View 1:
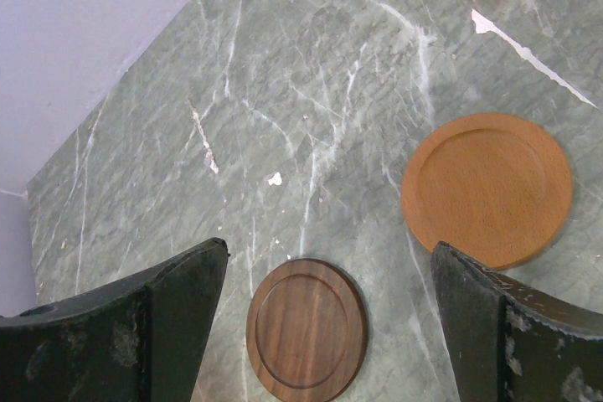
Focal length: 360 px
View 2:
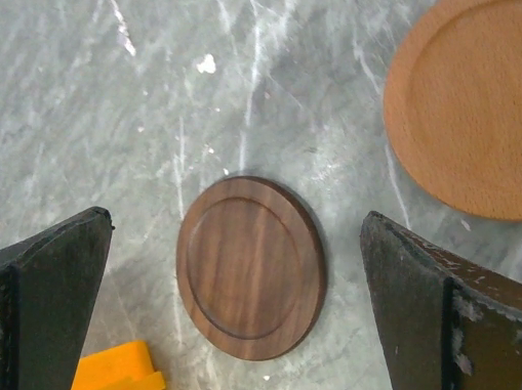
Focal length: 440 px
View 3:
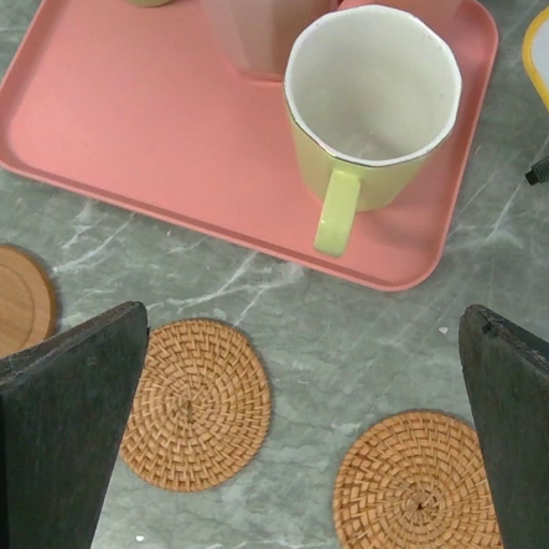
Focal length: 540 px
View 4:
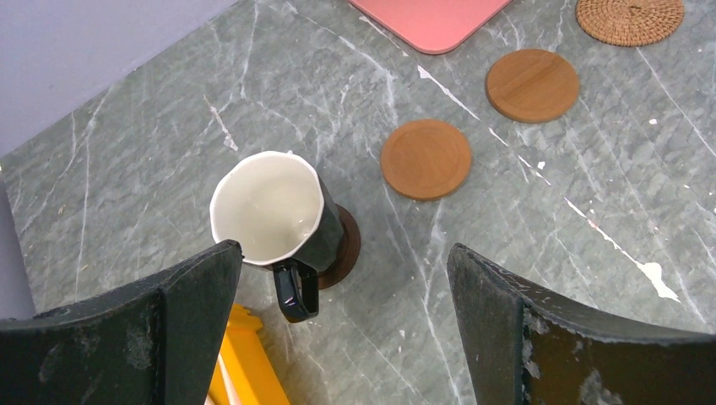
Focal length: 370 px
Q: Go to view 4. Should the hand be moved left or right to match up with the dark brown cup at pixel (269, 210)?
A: left
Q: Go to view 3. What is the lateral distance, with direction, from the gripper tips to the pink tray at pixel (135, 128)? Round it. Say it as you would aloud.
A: left: twelve centimetres
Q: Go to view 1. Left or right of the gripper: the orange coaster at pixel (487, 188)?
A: right
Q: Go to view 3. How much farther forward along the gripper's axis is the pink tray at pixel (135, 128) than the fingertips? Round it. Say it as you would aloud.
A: twenty-one centimetres
